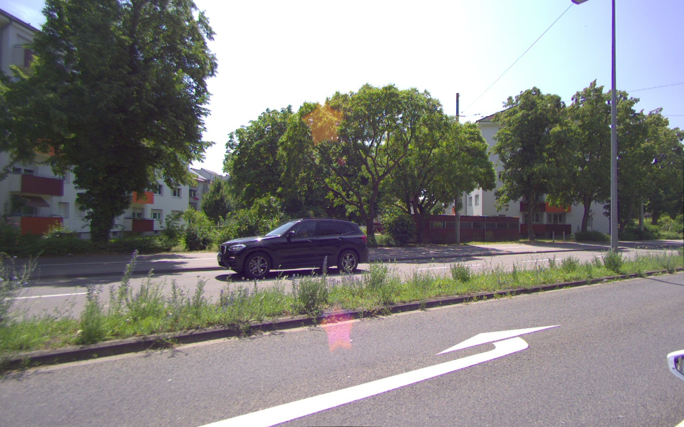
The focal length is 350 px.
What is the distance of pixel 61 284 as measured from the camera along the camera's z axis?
311 inches

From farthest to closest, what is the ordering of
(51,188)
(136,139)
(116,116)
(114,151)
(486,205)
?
1. (486,205)
2. (51,188)
3. (136,139)
4. (114,151)
5. (116,116)

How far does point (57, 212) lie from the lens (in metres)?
25.6

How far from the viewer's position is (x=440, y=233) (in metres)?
28.1

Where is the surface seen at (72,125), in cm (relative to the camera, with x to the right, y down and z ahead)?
(-992, -320, 1281)

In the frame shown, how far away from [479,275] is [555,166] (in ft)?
86.4

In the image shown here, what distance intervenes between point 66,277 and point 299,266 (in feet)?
19.9

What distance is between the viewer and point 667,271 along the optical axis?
35.7 feet

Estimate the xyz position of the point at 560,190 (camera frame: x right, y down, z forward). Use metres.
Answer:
(20.79, -2.38, 33.77)

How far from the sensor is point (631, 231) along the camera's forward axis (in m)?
38.1

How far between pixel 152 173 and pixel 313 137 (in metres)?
8.79

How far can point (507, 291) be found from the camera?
7.18 m

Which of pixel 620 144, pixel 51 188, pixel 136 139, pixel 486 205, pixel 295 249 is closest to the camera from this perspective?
pixel 295 249

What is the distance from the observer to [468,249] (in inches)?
773

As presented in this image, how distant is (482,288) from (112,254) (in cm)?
1337

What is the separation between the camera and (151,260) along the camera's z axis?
39.3ft

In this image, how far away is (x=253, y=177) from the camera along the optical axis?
3075 centimetres

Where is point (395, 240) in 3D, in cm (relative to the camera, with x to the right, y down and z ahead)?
(319, 147, 2197)

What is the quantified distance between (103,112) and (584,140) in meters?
36.2

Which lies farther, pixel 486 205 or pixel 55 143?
pixel 486 205

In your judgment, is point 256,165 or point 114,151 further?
point 256,165

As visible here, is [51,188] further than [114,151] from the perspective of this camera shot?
Yes

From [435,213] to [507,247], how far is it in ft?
15.9
